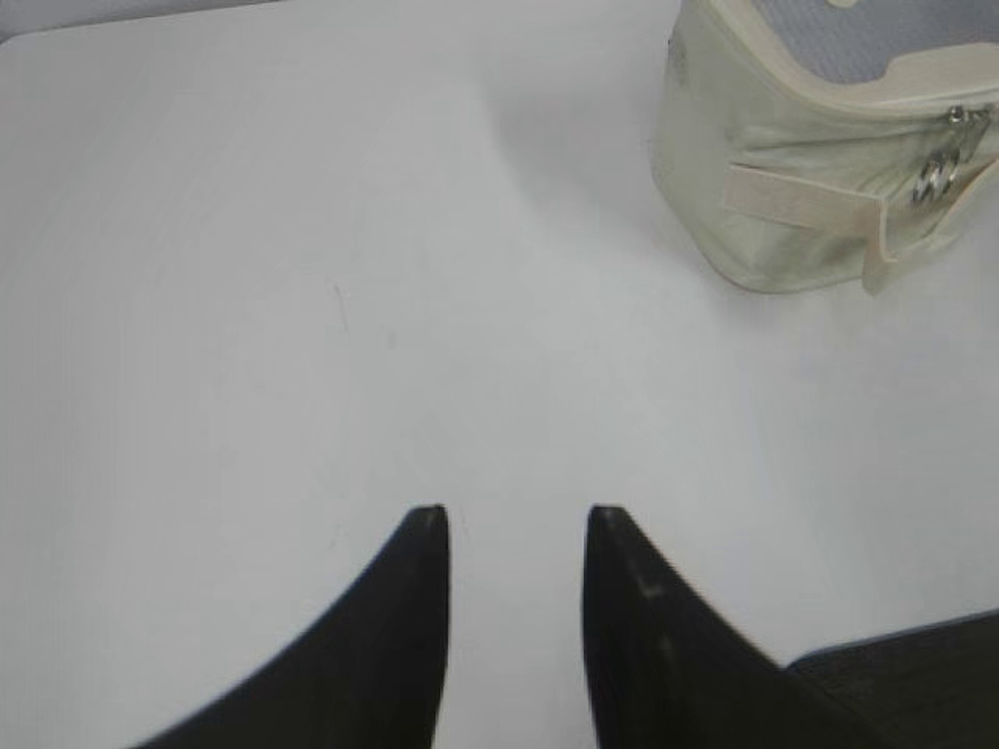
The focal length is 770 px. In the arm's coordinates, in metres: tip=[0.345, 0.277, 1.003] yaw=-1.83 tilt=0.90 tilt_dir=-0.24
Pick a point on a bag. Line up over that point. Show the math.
Bag: at (785, 78)
Where the gripper would land: (524, 717)
Offset right in the picture ≈ 0.113 m
Offset up in the picture ≈ 0.237 m
Picture right, in the arm's axes = (cos(yaw), sin(yaw)) = (cos(-1.83), sin(-1.83)) = (-0.256, -0.967)
Picture up, in the arm's axes = (-sin(yaw), cos(yaw)) = (0.967, -0.256)
Move = offset right · picture right + offset up · picture up = 0.113 · (-0.256, -0.967) + 0.237 · (0.967, -0.256) = (0.200, -0.170) m
Target = tip + move = (0.345, 0.277) + (0.200, -0.170) = (0.545, 0.107) m
Length of the move = √(0.200² + (-0.170)²) = 0.262 m
Lined up before the move (within 0.02 m)? 0.262 ≥ 0.02, so no
